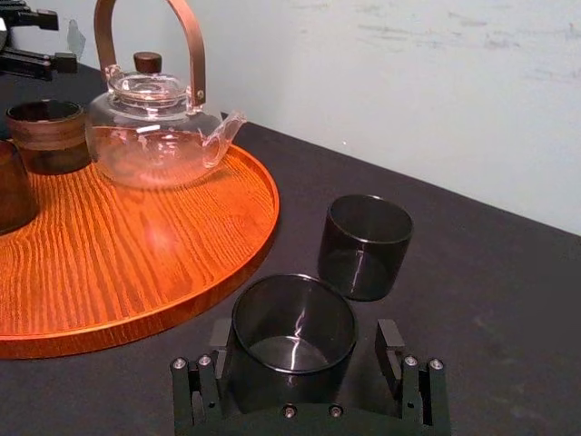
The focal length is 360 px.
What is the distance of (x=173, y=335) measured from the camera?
9.20 inches

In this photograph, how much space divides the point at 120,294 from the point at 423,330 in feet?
0.72

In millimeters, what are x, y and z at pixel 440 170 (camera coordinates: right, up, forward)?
(189, 68, 454)

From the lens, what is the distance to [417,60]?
41.3 centimetres

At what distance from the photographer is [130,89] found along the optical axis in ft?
1.12

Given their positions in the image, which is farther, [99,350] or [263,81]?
[263,81]

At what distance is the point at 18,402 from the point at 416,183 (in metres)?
0.43

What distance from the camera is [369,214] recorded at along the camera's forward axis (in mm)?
302

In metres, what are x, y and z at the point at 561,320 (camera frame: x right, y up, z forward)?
(0.214, -0.077, 0.282)

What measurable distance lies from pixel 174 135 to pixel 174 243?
0.360 feet

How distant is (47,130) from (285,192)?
24.4cm

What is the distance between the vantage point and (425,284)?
299mm

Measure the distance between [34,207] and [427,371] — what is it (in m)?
0.34

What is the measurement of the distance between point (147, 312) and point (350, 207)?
173mm

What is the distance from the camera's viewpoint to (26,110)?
377 millimetres

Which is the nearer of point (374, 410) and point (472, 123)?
point (374, 410)

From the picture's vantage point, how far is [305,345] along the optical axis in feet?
0.76

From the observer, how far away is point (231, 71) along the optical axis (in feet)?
1.84

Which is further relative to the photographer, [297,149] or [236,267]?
[297,149]

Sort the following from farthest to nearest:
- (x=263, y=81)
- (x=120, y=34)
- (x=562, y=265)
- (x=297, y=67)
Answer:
(x=120, y=34) → (x=263, y=81) → (x=297, y=67) → (x=562, y=265)

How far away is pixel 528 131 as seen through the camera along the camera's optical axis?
0.39 metres

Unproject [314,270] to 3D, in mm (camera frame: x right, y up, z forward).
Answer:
(19, -39, 303)

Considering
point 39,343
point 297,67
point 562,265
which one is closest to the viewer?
point 39,343
